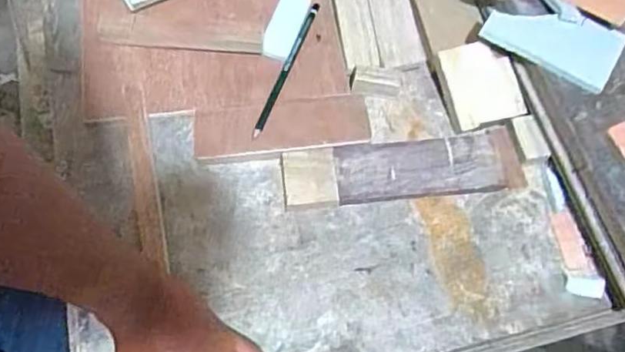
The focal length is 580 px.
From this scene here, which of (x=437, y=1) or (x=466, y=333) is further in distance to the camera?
(x=437, y=1)

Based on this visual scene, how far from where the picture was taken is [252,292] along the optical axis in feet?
1.57

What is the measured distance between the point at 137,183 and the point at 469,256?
29.7cm

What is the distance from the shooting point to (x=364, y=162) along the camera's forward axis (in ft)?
1.68

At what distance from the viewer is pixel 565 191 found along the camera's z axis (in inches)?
20.20

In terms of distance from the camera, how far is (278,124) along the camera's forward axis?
20.33 inches

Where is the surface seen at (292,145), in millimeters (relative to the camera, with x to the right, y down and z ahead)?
(-18, -28, 516)

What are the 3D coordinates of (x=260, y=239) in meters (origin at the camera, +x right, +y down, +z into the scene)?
(-0.045, 0.054, 0.499)

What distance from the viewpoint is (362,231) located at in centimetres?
50.4

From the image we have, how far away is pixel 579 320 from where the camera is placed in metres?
0.49

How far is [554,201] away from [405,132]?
0.14 meters

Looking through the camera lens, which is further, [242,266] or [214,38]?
[214,38]

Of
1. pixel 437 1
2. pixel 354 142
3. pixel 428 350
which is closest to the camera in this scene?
pixel 428 350

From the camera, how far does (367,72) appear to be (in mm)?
532

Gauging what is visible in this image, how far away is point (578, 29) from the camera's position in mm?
518

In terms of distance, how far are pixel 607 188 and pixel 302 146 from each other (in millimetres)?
254

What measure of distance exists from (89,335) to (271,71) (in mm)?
275

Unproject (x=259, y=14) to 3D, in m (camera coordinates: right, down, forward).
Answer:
(-0.051, -0.157, 0.551)

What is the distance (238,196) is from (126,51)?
0.18 m

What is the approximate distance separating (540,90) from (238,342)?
341mm

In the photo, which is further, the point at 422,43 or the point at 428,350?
the point at 422,43

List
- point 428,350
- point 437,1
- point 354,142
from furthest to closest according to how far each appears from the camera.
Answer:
1. point 437,1
2. point 354,142
3. point 428,350

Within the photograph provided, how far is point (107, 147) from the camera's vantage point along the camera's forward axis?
1.704 feet
